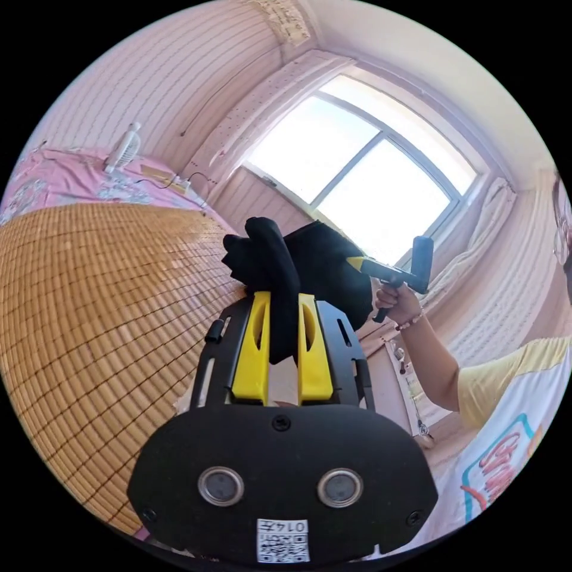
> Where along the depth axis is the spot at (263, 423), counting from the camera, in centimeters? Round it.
4 centimeters
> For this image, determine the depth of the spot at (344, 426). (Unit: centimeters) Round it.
4 centimeters
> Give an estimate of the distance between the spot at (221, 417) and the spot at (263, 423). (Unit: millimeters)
15 millimeters
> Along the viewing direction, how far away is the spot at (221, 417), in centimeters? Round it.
4 centimeters
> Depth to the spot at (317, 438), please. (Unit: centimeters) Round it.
4 centimeters
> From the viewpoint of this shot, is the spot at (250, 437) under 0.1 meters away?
Yes
